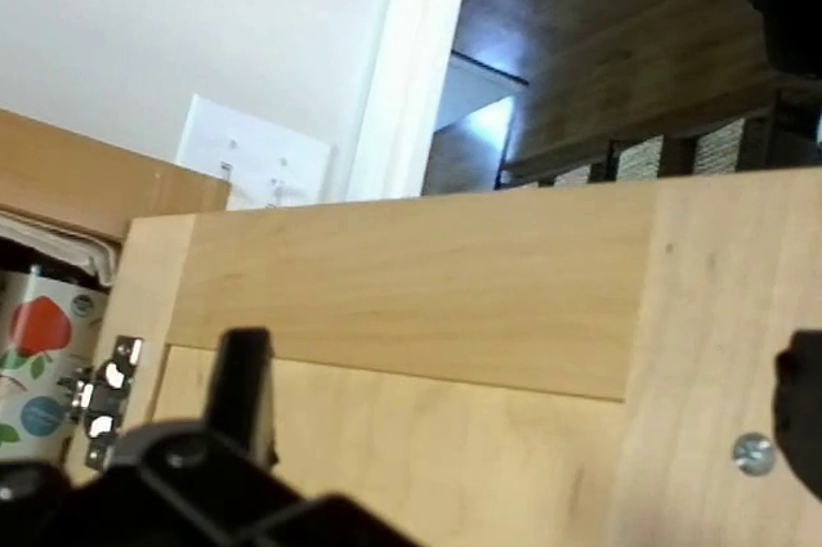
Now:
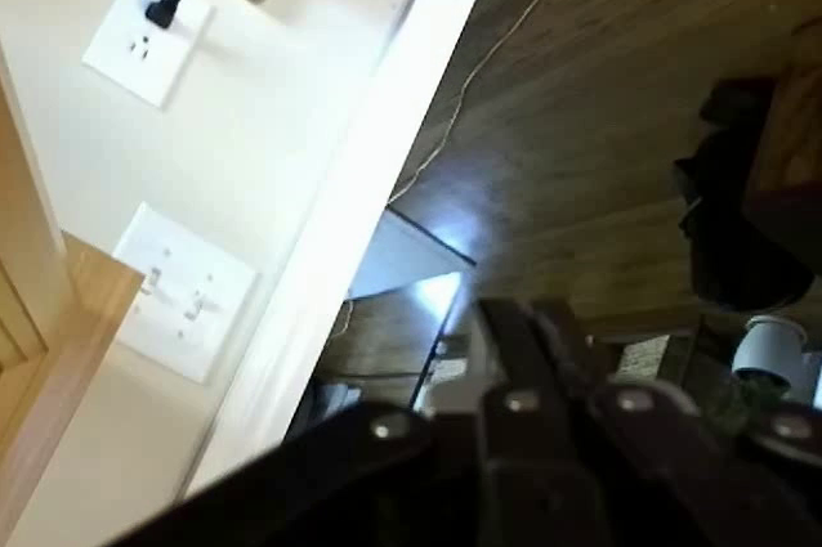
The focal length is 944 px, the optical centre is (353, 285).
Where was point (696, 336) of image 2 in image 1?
[774, 114]
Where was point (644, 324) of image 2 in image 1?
[716, 112]
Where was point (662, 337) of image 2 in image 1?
[737, 122]
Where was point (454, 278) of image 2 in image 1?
[507, 103]
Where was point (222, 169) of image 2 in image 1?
[270, 39]
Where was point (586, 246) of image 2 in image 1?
[643, 40]
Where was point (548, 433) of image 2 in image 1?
on the gripper
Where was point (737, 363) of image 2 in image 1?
out of view
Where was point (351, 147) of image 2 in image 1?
out of view
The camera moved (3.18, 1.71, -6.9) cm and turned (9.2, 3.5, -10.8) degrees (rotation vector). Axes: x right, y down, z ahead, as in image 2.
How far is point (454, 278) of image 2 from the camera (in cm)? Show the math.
Match in image 1: (507, 103)
Lens distortion: small
Without the rotation = (507, 103) rotated by (-9.2, -3.5, 10.8) degrees = (463, 283)
Parallax in x = 463 − 454 = 9 px, too small to triangulate
Depth ≈ 430.2 cm
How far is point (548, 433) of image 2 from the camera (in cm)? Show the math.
Match in image 1: it moves with the camera, so can't triangulate
Depth ≈ 12.1 cm
